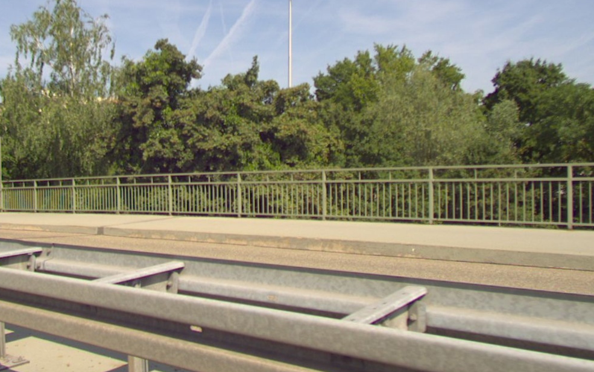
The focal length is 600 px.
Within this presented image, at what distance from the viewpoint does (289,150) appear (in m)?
18.4

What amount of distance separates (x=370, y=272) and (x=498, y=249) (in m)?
2.28

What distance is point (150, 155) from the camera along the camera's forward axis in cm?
1798

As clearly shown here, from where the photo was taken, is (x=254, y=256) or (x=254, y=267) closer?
(x=254, y=267)

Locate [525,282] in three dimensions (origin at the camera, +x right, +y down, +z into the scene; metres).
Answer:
(2.74, 1.14, 8.15)

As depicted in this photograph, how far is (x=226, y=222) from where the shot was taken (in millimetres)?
15008

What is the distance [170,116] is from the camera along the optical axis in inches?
709

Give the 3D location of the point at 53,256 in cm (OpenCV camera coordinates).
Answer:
(-436, 125, 1026)

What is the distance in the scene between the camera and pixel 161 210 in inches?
718

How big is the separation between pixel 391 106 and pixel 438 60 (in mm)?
18822

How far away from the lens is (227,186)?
1696 centimetres

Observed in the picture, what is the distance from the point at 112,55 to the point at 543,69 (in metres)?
46.3

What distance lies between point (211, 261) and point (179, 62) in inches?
406

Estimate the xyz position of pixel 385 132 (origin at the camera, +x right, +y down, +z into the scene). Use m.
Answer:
(3.67, -2.25, 27.23)

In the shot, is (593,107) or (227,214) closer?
(227,214)

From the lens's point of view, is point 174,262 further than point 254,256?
No

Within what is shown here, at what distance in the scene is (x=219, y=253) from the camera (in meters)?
11.0

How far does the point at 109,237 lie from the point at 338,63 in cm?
4646

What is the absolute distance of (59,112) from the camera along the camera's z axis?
19.3 m

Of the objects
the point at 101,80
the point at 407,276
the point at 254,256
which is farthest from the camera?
the point at 101,80

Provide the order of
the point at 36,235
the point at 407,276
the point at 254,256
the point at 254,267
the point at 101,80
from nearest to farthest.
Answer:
the point at 407,276, the point at 254,267, the point at 254,256, the point at 36,235, the point at 101,80

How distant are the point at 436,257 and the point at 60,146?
15.6m

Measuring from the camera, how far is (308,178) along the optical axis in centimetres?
1808
